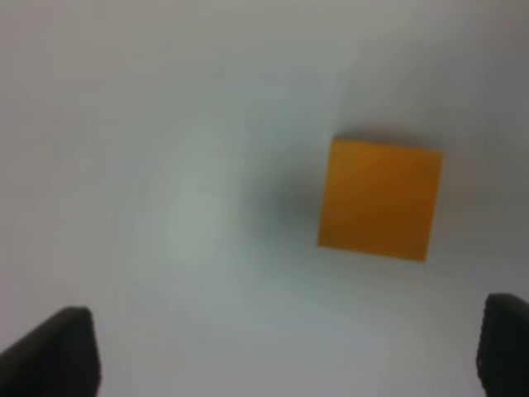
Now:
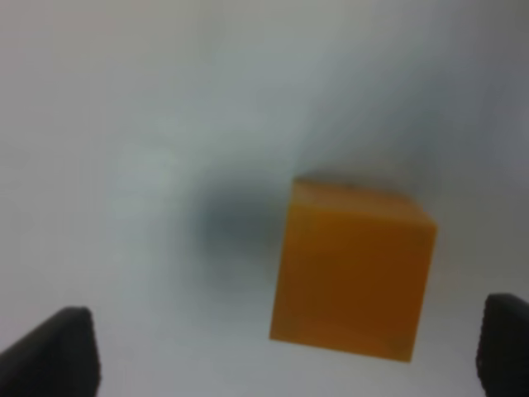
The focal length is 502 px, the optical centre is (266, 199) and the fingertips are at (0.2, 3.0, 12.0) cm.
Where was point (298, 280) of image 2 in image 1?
[338, 200]
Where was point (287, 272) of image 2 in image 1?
[330, 194]
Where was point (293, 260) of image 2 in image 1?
[335, 185]
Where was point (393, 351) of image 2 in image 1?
[410, 253]
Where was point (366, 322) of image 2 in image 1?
[390, 230]
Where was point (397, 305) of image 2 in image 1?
[413, 217]
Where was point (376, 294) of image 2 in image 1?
[397, 208]
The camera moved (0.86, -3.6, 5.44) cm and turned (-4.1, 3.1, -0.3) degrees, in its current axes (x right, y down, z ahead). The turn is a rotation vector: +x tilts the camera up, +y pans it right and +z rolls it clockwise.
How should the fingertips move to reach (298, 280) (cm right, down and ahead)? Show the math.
Match in image 1: (338, 200)
Lens distortion: small
Without the rotation = (338, 200) rotated by (4.1, -3.1, 0.3) degrees = (311, 164)
Shift in y = 164 - 280 = -116 px
Pixels from centre = 164 - 199 = -35 px
Depth = (focal length * move down - pixels from centre * move ahead) / shift = (502 * (-3.6) - (-35) * 5.44) / (-116) = (-1807.2 - (-190.4)) / (-116) = -1616.8 / (-116) = 13.9 cm
Right of the camera = (x - centre x) * depth / focal length = (298 - 266) * 13.9 / 502 = 0.9 cm
Down from the camera = (y - centre y) * depth / focal length = (280 - 199) * 13.9 / 502 = 2.2 cm
Offset = (right, down, depth) - fingertips = (0.9, 2.2, 13.9) - (0.2, 3.0, 12.0) = (0.7, -0.8, 1.9) cm
Between the fingers? no
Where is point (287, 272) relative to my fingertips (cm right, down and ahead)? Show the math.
Match in image 1: (330, 194)
Lens distortion: small
Without the rotation = (330, 194) rotated by (4.1, -3.1, 0.3) degrees = (303, 158)
Shift in y = 158 - 272 = -114 px
Pixels from centre = 158 - 199 = -41 px
Depth = (focal length * move down - pixels from centre * move ahead) / shift = (502 * (-3.6) - (-41) * 5.44) / (-114) = (-1807.2 - (-223.04)) / (-114) = -1584.16 / (-114) = 13.9 cm
Right of the camera = (x - centre x) * depth / focal length = (287 - 266) * 13.9 / 502 = 0.6 cm
Down from the camera = (y - centre y) * depth / focal length = (272 - 199) * 13.9 / 502 = 2.0 cm
Offset = (right, down, depth) - fingertips = (0.6, 2.0, 13.9) - (0.2, 3.0, 12.0) = (0.4, -1.0, 1.9) cm
Between the fingers? no
